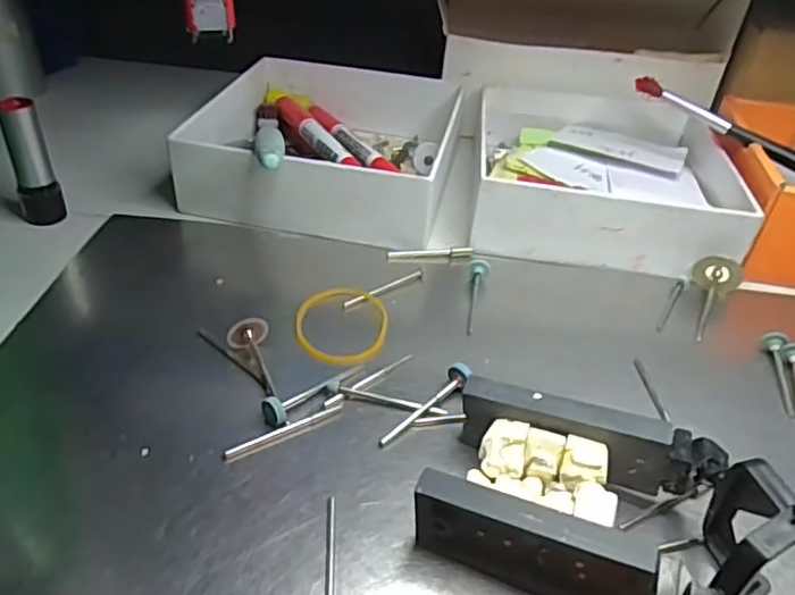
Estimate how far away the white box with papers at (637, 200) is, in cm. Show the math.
Endpoints: (477, 189), (763, 212)
Actual size ≈ 16.0 cm
Apparent size = √((763 − 477)² + (212 − 189)²) = 287 px
Focal length ≈ 650 px
Distance from the camera = focal length × actual size ÷ apparent size = 650 × 16.0 ÷ 287 = 36.2 cm
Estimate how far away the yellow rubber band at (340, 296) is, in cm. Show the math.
Endpoints: (294, 326), (388, 326)
Actual size ≈ 3.9 cm
Apparent size = 388 − 294 = 94 px
Distance from the camera = focal length × actual size ÷ apparent size = 650 × 3.9 ÷ 94 = 27.0 cm
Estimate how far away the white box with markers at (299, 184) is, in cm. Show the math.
Endpoints: (168, 136), (447, 180)
Actual size ≈ 15.9 cm
Apparent size = √((447 − 168)² + (180 − 136)²) = 282 px
Distance from the camera = focal length × actual size ÷ apparent size = 650 × 15.9 ÷ 282 = 36.6 cm
